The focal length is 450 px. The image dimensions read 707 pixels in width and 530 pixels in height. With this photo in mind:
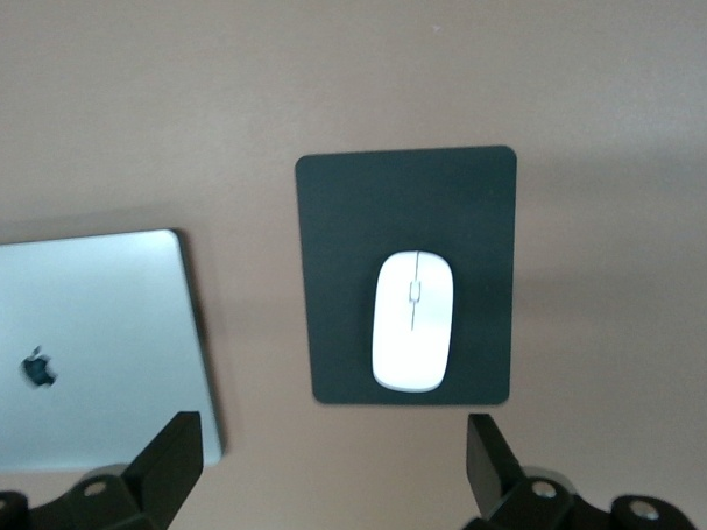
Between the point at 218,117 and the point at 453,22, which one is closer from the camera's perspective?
the point at 453,22

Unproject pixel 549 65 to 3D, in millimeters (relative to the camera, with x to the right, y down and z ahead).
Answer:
(137, -139, 311)

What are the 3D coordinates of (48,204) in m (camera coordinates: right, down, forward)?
(-0.251, -0.050, 0.373)

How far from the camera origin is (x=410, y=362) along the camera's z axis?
1.136 feet

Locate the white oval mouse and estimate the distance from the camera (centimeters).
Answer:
(414,320), 33.6 centimeters

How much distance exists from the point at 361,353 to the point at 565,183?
0.21 metres

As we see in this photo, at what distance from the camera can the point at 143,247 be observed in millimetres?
361

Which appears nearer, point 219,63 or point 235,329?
point 219,63

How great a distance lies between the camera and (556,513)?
9.6 cm

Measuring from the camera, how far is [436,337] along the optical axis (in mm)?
339

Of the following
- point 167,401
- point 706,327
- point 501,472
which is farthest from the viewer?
point 167,401

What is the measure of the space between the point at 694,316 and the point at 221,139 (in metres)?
0.39

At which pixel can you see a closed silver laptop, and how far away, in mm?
(91, 331), 384 mm

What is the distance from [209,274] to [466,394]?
23.5cm

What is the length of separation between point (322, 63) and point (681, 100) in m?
0.25

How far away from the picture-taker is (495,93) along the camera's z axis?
31.9cm

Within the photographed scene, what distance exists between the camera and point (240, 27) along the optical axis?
326mm

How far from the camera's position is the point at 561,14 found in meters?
0.30

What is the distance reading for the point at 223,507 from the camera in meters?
0.42
